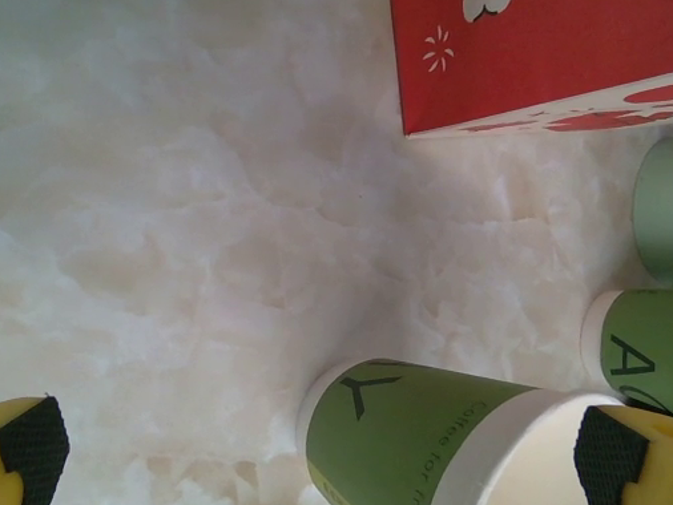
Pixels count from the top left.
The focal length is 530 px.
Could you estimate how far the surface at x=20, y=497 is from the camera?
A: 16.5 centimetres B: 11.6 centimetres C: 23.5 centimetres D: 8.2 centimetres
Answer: D
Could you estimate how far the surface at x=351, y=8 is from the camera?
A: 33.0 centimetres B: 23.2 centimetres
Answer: B
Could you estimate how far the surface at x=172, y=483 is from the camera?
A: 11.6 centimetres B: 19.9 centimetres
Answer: B
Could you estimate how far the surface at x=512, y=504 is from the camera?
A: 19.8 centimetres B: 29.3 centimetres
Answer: A
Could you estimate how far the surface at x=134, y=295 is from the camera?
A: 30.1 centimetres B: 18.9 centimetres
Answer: B
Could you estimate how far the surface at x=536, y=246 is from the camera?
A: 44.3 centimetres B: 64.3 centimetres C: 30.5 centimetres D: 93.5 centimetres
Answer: C
